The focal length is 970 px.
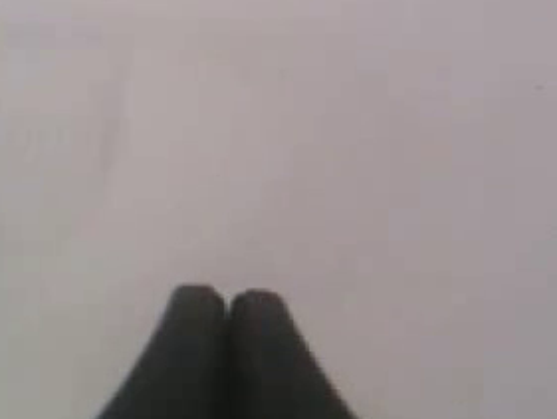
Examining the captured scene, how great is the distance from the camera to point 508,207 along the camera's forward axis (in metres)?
0.357

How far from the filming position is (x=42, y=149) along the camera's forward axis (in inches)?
15.81

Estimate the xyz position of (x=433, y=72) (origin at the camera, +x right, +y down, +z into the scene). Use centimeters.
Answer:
(6.7, -5.9, 42.3)

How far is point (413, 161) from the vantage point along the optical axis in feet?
1.248

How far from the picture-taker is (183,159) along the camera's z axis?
0.390 meters

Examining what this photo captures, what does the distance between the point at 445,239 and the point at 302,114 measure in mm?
92

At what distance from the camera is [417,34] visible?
0.447 meters

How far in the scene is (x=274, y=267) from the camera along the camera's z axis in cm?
34.3

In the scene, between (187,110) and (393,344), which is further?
(187,110)

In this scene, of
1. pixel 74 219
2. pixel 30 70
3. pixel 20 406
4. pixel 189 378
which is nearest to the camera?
pixel 189 378

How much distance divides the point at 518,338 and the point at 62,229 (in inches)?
6.53

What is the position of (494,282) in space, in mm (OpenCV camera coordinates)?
(71, 23, 331)

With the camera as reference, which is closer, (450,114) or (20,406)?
(20,406)

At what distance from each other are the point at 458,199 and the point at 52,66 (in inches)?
7.94

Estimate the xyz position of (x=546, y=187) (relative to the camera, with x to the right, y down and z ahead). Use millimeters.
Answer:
(97, -8, 364)

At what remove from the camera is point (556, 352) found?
30.9 centimetres

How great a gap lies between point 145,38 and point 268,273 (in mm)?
169

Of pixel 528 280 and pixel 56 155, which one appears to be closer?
pixel 528 280

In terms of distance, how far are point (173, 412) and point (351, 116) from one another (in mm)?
322

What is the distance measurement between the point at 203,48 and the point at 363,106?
8.9cm

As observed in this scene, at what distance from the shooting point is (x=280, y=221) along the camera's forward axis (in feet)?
1.181

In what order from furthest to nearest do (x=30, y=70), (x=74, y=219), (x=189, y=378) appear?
(x=30, y=70), (x=74, y=219), (x=189, y=378)

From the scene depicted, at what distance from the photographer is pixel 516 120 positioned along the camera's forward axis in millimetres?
394
